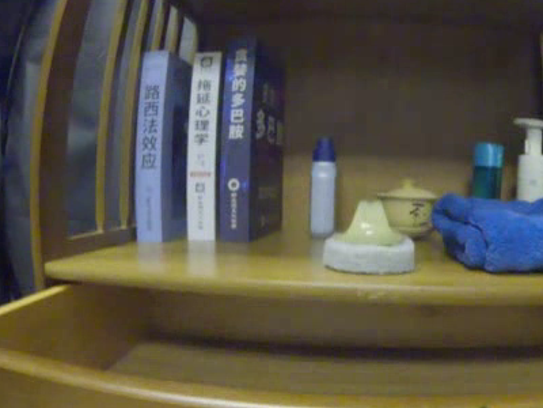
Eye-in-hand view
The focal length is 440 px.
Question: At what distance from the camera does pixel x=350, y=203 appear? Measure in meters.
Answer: The camera is 0.644 m from pixel x=350, y=203.

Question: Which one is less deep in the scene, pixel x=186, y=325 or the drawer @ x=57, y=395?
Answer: It's the drawer @ x=57, y=395.

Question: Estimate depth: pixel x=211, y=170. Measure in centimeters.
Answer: It's roughly 51.7 cm from the lens.

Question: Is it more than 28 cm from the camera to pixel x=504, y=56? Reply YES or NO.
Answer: YES

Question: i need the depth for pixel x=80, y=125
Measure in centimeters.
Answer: 72.4 cm, roughly.

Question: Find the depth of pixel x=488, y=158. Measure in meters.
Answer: It's about 0.520 m away.

